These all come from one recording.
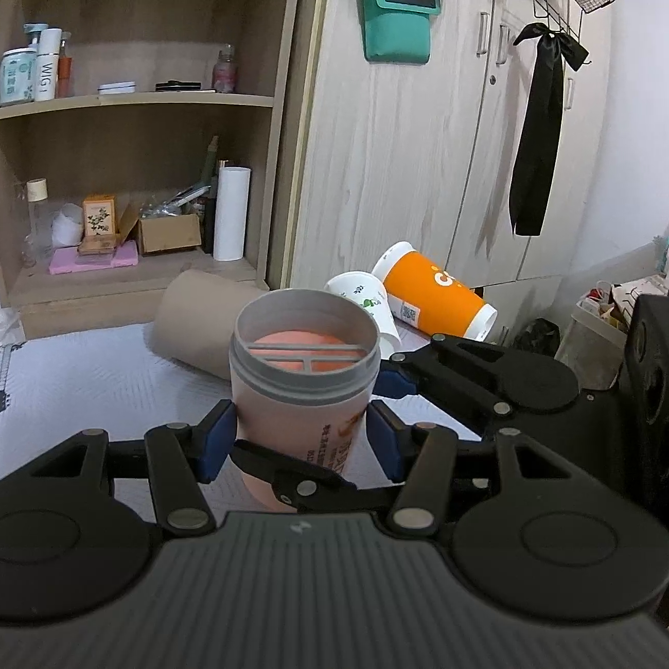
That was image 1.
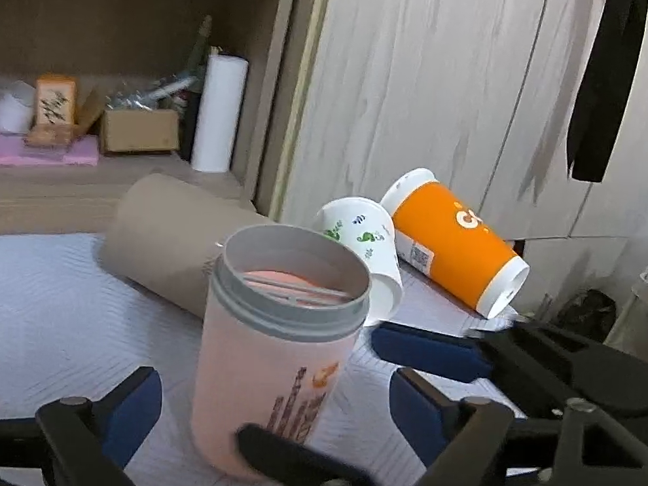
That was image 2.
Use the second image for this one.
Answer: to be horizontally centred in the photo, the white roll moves right.
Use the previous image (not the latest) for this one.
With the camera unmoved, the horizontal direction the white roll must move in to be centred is right.
